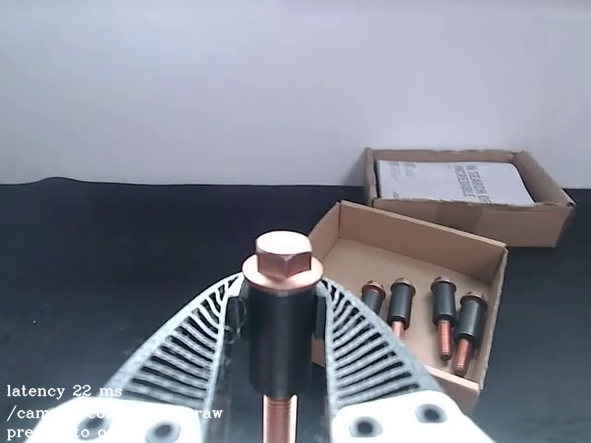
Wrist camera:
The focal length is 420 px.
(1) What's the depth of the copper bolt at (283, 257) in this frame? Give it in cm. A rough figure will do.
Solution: 11 centimeters or so.
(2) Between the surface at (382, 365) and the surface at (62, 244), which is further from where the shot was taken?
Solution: The surface at (62, 244) is the farther one.
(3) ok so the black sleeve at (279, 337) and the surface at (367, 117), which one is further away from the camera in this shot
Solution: My answer is the surface at (367, 117).
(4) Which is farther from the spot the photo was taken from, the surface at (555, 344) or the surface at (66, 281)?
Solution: Looks like the surface at (66, 281).
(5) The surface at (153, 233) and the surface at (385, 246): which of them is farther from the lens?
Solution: the surface at (153, 233)
